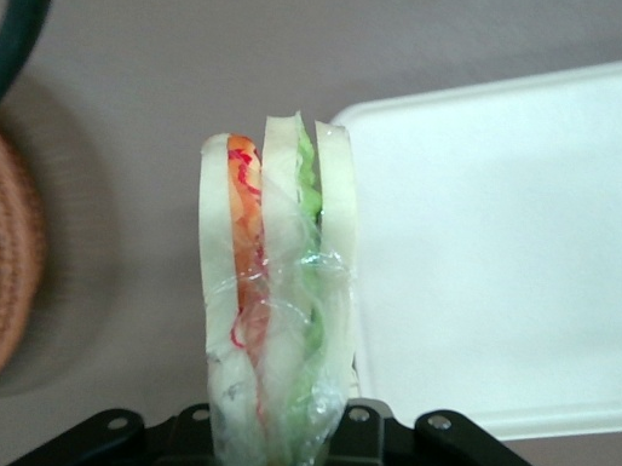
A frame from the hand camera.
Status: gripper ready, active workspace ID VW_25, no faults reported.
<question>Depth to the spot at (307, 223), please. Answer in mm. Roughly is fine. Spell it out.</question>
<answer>one hundred fifty-one millimetres</answer>
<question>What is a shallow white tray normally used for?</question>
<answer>It is normally used for holding or carrying things such as food.</answer>
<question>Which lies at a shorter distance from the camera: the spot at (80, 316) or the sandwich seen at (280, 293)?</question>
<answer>the sandwich seen at (280, 293)</answer>
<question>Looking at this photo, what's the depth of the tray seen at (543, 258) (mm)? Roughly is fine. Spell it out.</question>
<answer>three hundred thirty-five millimetres</answer>
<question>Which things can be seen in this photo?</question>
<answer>A wrapped sandwich, a white tray, part of a brown woven object, part of a dark green curved object, and a black gripper.</answer>
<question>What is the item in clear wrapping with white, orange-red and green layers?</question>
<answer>It is a sandwich wrapped in clear plastic.</answer>
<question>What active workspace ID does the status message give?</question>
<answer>The active workspace ID is VW_25.</answer>
